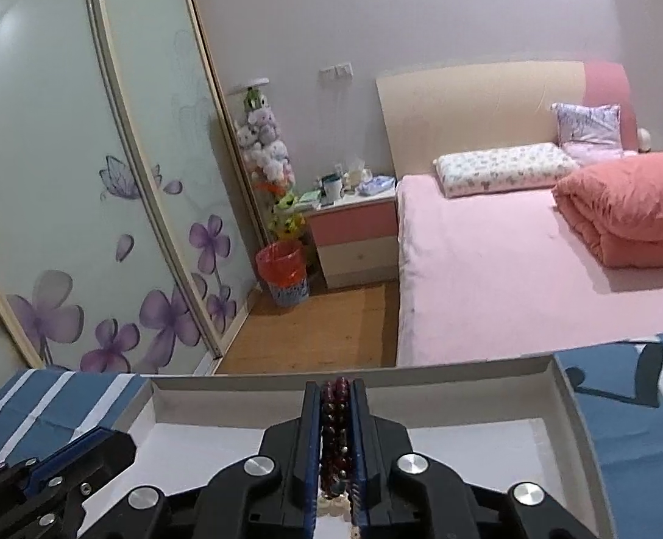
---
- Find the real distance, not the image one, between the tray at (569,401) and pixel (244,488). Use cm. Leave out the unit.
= 19.9
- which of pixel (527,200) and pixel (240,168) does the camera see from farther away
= pixel (240,168)
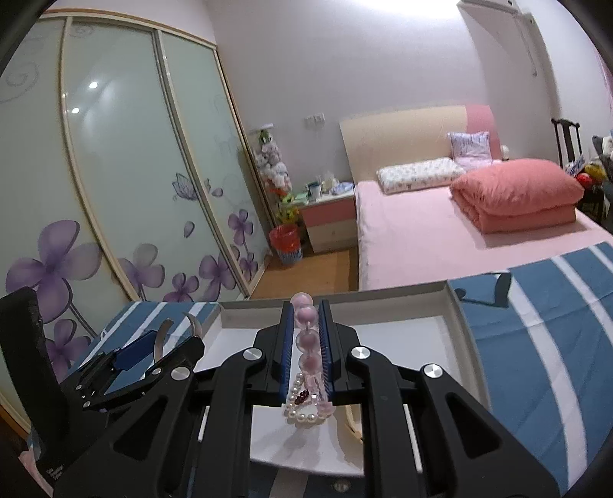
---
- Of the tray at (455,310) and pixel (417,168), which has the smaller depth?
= tray at (455,310)
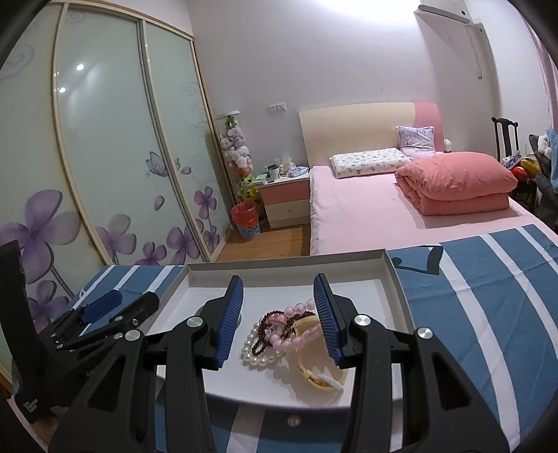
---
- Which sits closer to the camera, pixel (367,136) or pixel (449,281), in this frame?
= pixel (449,281)
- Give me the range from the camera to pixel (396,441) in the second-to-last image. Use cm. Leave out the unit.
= 3.9
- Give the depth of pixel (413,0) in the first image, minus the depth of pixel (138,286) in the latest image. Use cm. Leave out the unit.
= 122.7
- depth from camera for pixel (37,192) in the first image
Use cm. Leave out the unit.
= 86.8
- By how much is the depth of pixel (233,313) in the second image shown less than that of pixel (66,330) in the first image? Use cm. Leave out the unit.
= 58.8
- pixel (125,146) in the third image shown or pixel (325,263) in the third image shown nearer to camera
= pixel (325,263) in the third image shown
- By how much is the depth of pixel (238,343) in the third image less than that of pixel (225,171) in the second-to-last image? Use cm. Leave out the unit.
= 147.5
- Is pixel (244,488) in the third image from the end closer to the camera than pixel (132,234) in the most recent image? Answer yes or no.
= yes
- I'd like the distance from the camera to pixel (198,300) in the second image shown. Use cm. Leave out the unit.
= 128.0
